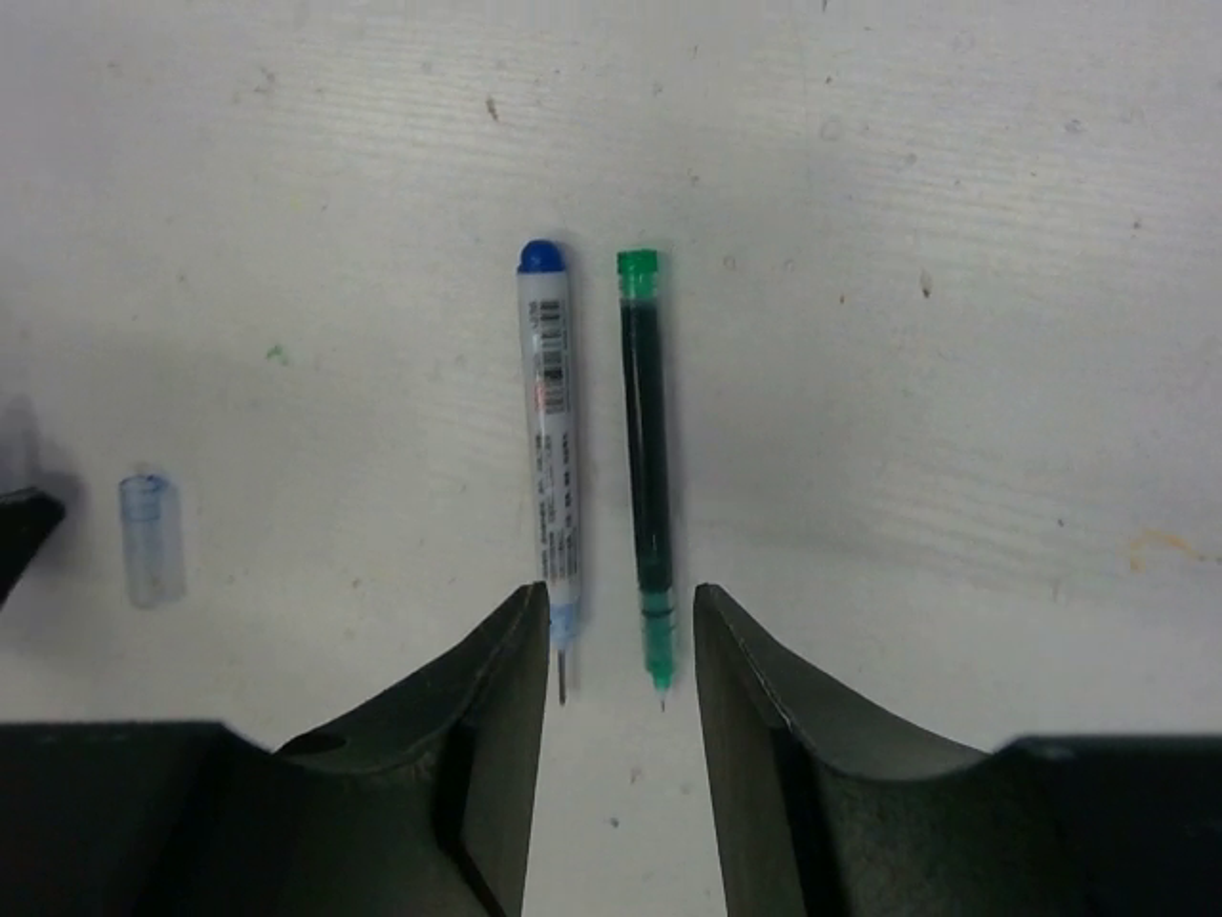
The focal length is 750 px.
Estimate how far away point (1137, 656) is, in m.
0.18
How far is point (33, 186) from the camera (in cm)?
20.3
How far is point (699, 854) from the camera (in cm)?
22.9
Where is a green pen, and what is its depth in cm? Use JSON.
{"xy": [638, 266], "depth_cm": 17.0}
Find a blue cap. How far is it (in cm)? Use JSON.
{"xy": [541, 256], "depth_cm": 17.2}
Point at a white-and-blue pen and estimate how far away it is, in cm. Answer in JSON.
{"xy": [545, 304], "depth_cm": 17.4}
